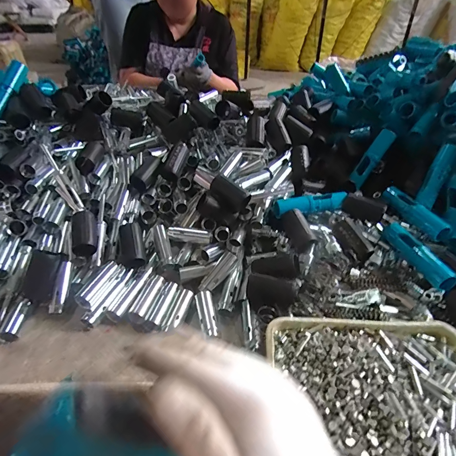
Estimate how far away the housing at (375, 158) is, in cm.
59.8
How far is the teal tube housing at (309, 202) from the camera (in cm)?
51.8
